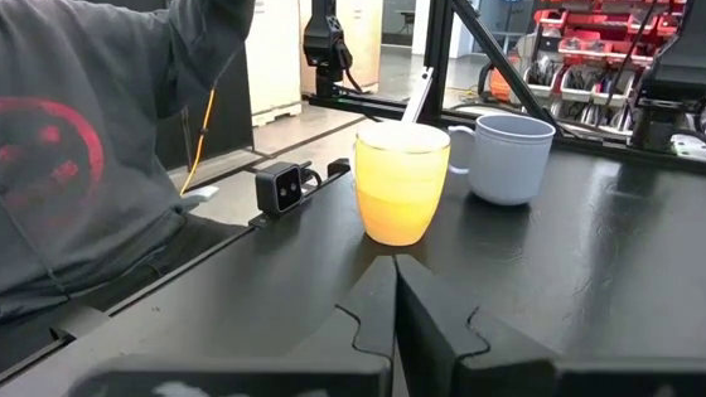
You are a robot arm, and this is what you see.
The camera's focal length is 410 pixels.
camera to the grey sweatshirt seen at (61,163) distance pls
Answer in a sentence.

The depth at the grey sweatshirt seen at (61,163) is 0.52 meters.

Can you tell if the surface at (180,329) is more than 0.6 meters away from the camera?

No.

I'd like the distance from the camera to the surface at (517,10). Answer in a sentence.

The estimated depth of the surface at (517,10) from the camera is 4.73 meters.

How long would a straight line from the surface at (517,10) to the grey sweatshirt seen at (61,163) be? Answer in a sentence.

The actual distance between the surface at (517,10) and the grey sweatshirt seen at (61,163) is close to 5.25 meters.

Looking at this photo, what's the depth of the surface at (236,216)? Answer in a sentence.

The distance between the lens and the surface at (236,216) is 2.09 meters.

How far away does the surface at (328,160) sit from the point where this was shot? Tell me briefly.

The surface at (328,160) is at a depth of 2.85 meters.

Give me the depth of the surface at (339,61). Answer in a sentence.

The estimated depth of the surface at (339,61) from the camera is 0.82 meters.

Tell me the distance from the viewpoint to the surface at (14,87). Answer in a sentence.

By my estimate, the surface at (14,87) is 0.48 meters from the camera.

